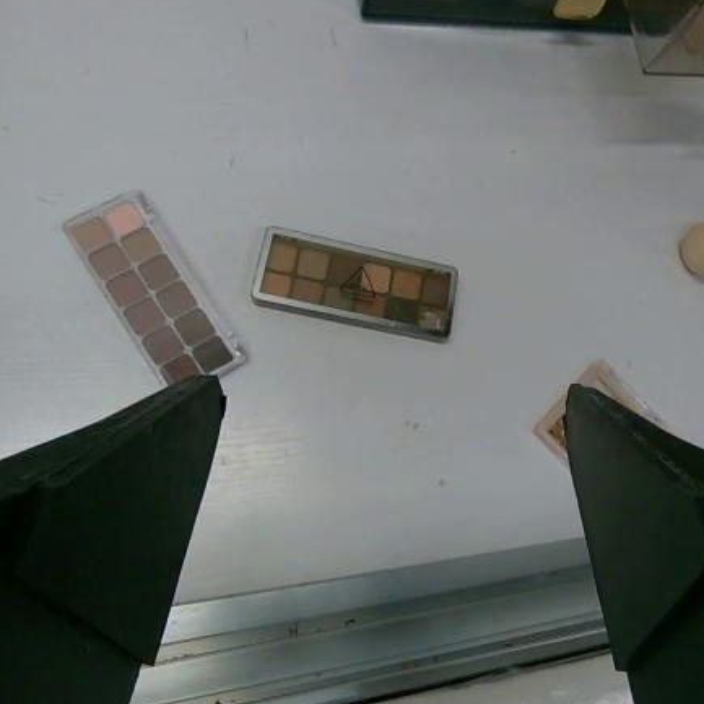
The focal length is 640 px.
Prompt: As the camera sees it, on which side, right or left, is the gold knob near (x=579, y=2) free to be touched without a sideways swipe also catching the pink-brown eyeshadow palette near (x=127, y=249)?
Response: Right

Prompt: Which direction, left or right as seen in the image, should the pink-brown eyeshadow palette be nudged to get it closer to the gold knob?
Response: Right

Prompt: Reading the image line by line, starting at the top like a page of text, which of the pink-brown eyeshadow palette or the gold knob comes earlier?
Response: The gold knob

